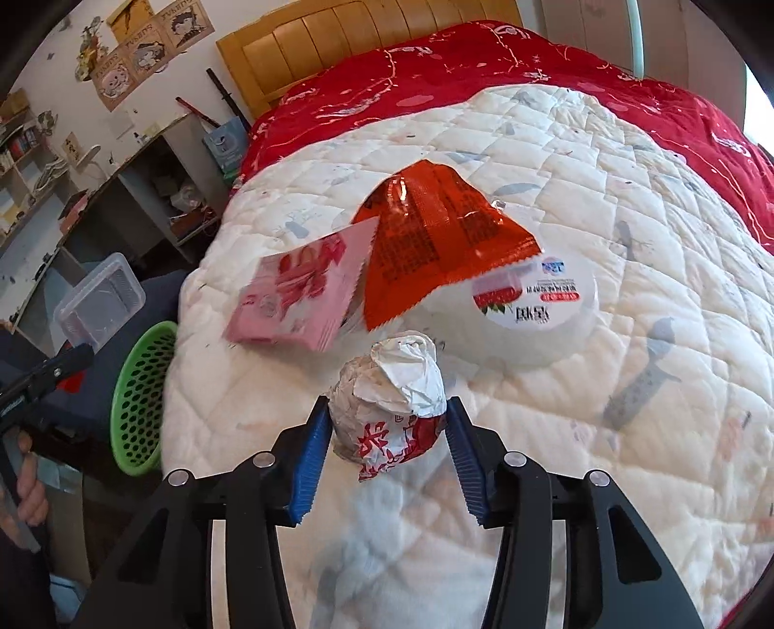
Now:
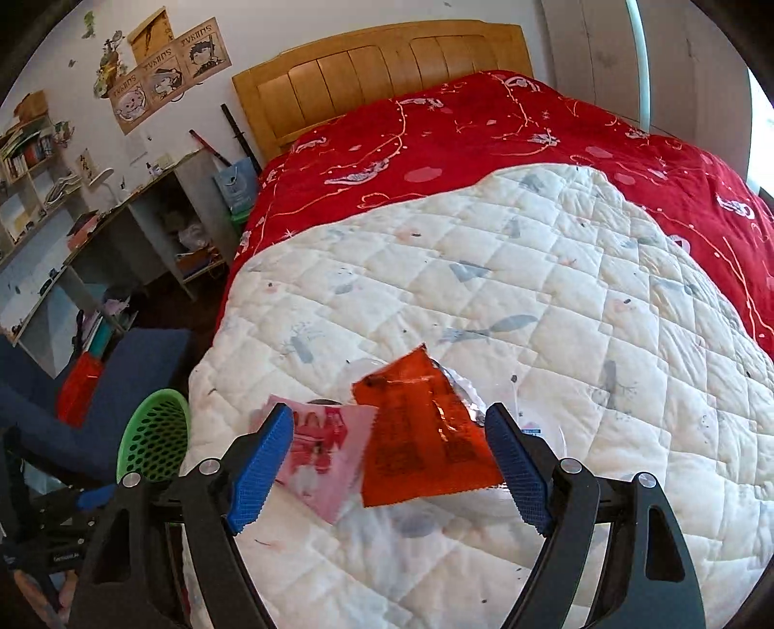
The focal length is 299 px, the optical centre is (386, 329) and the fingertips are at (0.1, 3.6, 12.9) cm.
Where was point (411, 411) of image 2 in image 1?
[419, 202]
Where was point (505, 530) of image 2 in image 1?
[546, 377]
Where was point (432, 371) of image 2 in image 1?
[439, 165]
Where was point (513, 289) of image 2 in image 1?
[513, 167]
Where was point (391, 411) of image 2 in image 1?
[395, 213]
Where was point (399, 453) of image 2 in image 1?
[408, 247]
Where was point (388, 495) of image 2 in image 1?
[395, 304]
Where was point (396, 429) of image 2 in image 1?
[402, 224]
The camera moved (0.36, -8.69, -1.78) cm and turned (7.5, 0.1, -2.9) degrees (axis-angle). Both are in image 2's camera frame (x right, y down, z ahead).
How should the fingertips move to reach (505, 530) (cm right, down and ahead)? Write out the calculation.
Match in image 1: (546, 377)
Lens distortion: too large to triangulate
Depth by eye: about 15.6 cm
Right of the camera: about 8.0 cm
Down from the camera: about 13.5 cm
From the fingertips = (right, down, depth) - fingertips = (8.0, 13.5, 15.6) - (0.1, 3.6, 12.9) = (7.9, 9.9, 2.7) cm
Between the fingers? no
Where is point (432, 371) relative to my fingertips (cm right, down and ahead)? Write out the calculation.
Match in image 1: (439, 165)
Lens distortion: too large to triangulate
Depth by eye: about 16.7 cm
Right of the camera = (x - centre x) * depth / focal length = (432 - 386) * 16.7 / 299 = 2.6 cm
Down from the camera = (y - centre y) * depth / focal length = (371 - 329) * 16.7 / 299 = 2.3 cm
From the fingertips = (right, down, depth) - fingertips = (2.6, 2.3, 16.7) - (0.1, 3.6, 12.9) = (2.5, -1.3, 3.8) cm
Between the fingers? no
